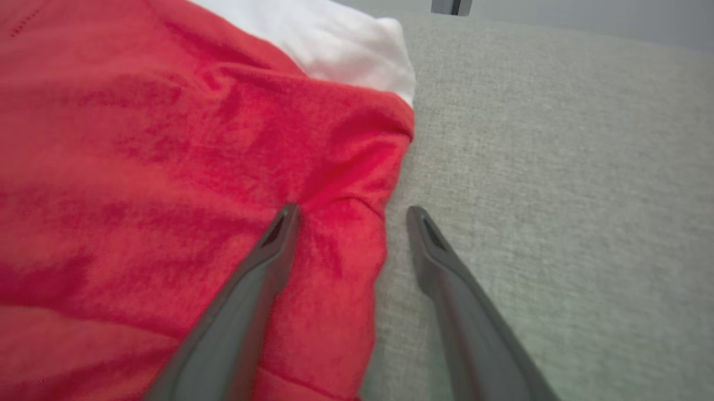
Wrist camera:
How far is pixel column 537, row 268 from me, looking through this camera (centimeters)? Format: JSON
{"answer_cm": 8.7}
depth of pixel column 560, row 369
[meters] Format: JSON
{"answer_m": 0.072}
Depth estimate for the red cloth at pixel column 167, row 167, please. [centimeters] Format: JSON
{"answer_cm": 9.7}
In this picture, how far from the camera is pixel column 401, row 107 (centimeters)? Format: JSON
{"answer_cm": 10.4}
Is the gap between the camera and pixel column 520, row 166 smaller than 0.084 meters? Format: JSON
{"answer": false}
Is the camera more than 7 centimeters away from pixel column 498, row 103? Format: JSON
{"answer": true}
